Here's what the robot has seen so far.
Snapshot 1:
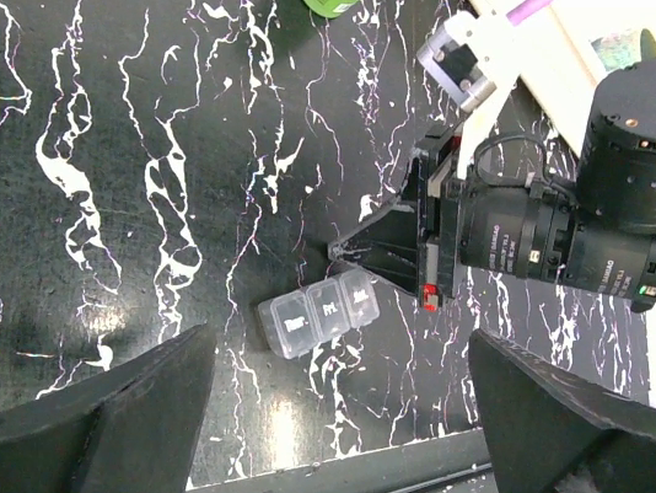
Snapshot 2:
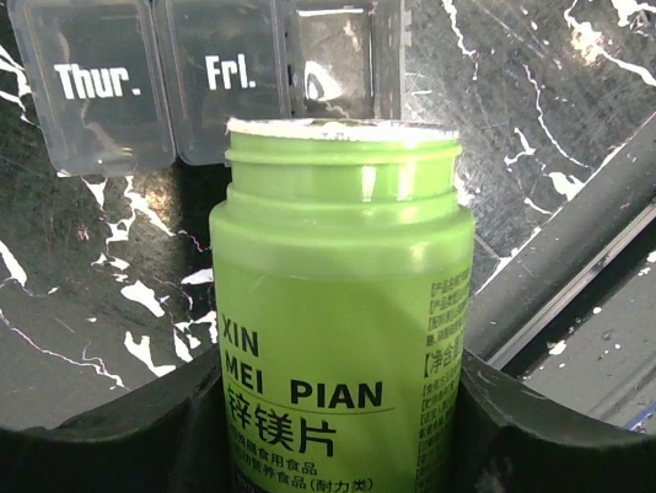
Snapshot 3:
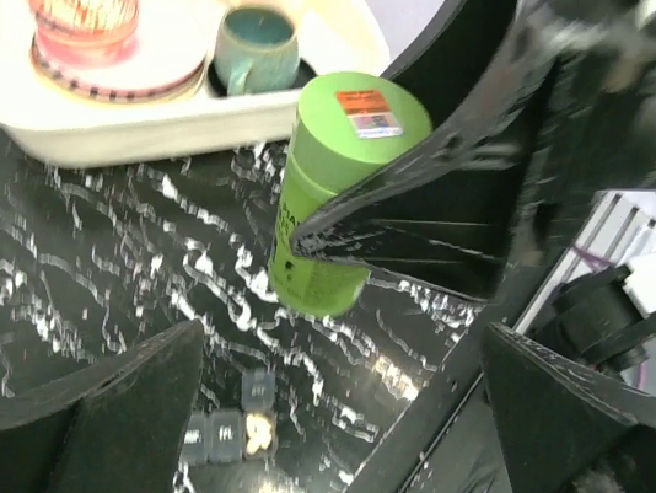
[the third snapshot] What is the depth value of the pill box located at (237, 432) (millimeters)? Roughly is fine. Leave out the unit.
404
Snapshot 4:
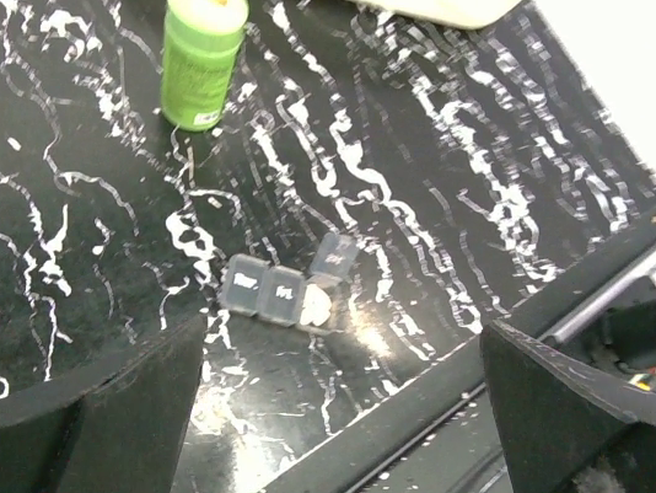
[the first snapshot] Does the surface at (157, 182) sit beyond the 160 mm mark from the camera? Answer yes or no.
yes
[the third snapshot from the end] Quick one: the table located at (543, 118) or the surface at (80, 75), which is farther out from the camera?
table located at (543, 118)
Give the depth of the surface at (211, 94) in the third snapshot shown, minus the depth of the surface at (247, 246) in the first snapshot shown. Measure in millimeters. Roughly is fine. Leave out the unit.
305
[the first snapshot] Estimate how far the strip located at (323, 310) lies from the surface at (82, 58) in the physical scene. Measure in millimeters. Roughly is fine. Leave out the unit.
204
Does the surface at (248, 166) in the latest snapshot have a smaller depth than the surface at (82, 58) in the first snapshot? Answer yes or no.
no
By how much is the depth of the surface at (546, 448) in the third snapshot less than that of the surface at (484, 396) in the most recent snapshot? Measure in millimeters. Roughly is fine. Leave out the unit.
299
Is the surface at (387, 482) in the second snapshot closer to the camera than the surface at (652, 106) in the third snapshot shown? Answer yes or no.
yes
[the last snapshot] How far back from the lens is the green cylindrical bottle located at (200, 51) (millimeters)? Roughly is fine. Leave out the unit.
318
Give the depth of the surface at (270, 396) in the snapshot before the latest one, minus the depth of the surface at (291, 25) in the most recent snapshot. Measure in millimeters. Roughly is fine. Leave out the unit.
-63
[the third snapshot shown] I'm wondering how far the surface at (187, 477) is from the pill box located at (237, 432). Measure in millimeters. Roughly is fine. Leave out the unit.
56
